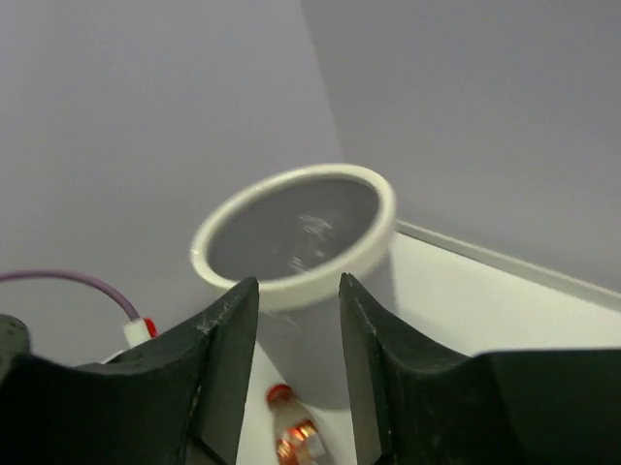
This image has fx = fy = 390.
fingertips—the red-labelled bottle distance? Close to 389 mm.
